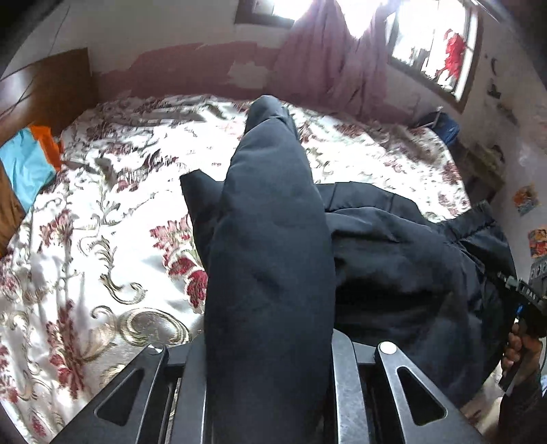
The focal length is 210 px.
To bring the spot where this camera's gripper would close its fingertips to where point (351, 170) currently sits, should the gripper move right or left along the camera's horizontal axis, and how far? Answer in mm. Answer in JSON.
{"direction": "right", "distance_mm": 207}

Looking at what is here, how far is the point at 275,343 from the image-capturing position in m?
0.066

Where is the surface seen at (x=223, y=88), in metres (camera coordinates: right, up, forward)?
(-0.249, 0.801, 0.898)

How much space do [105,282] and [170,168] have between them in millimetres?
240

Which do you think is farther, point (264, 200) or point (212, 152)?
point (212, 152)

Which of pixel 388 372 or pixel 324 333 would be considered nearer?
pixel 388 372

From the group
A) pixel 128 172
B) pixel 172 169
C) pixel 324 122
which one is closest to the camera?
pixel 172 169

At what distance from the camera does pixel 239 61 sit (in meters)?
0.793

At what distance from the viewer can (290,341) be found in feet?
0.222

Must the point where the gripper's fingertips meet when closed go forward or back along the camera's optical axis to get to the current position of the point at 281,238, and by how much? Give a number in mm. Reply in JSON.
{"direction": "back", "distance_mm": 45}

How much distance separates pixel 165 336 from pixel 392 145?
1.163 metres

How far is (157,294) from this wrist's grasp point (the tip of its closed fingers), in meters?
0.131

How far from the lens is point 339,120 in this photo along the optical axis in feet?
2.888

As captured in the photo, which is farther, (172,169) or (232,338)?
(172,169)

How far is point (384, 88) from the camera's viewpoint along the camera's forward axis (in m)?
0.878

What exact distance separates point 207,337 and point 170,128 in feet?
2.505

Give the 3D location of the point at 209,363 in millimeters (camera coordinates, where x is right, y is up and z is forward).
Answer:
(-23, -47, 67)

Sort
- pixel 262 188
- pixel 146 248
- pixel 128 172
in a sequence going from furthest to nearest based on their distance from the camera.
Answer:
pixel 128 172 → pixel 146 248 → pixel 262 188

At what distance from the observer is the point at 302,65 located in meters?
0.794

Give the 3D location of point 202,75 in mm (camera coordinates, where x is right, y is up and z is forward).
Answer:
(-353, 855, 822)

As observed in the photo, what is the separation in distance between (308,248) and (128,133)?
866mm

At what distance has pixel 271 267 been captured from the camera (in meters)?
0.079

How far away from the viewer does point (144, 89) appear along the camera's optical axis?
0.795 meters

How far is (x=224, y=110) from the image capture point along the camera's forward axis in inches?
27.76

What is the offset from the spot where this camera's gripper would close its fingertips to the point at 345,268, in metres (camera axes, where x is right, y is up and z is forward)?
(0.053, 0.013, 0.011)

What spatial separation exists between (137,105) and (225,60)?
1.623 ft

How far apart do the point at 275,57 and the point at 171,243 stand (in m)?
1.094
